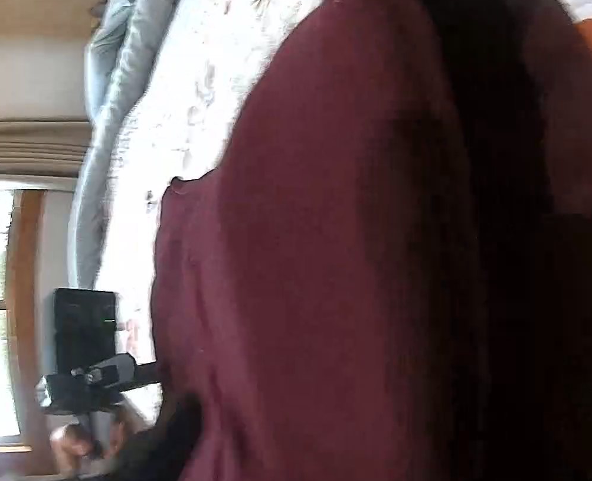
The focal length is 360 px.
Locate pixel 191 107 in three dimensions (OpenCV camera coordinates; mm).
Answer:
(-150, -192, 479)

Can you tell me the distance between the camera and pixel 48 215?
154.8 centimetres

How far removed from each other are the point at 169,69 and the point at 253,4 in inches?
18.16

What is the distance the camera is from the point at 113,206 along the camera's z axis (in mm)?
1002

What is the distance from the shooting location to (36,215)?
4.970 feet

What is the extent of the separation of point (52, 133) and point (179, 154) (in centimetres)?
148.0

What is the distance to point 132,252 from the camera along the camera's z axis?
71.1 centimetres

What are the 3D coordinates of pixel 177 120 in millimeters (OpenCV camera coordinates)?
(-192, -198, 543)

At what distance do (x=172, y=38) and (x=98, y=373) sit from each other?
825 millimetres

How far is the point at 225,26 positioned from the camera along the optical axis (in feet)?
1.326

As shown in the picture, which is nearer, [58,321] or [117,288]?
[58,321]

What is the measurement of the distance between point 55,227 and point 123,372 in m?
1.741

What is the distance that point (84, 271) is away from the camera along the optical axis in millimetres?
1080

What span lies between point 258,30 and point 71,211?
1.734m

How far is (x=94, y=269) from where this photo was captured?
3.598 feet

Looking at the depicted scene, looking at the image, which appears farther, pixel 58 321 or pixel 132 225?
pixel 132 225

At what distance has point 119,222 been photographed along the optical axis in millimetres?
894

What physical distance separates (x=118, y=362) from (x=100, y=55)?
1.227 m

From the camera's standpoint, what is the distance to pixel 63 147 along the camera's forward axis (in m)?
1.492

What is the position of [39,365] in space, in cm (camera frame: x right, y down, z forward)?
(-128.1, 53.2, 137.6)
